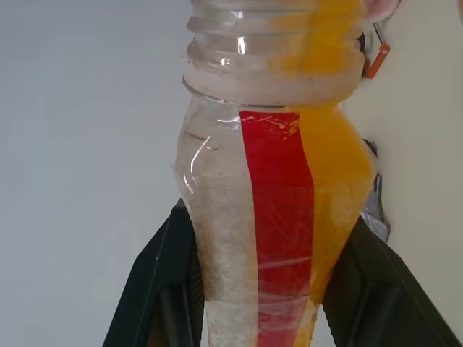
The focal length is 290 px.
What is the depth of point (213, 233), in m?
0.064
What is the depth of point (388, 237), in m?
0.442
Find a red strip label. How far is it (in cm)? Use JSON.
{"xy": [280, 202], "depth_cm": 5.7}
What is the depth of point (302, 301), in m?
0.070
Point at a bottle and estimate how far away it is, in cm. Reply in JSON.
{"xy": [293, 227], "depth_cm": 6.0}
